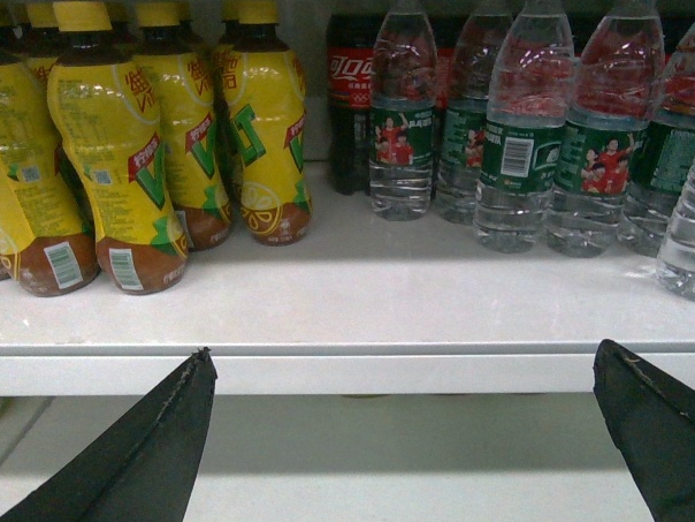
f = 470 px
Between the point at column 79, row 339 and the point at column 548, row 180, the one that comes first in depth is the point at column 79, row 339.
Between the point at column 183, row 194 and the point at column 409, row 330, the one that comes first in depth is the point at column 409, row 330.
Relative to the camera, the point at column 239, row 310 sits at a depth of 35 cm.
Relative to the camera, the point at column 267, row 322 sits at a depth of 34 cm.
